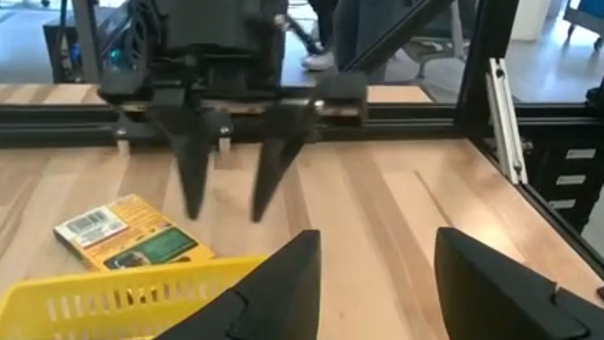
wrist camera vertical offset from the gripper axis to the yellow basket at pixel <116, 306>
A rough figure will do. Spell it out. one hundred sixteen millimetres down
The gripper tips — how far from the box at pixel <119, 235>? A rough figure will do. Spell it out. three hundred twenty-five millimetres
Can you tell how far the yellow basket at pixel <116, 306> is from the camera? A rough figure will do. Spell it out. two hundred seventy-six millimetres
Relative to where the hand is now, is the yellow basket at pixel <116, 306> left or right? left
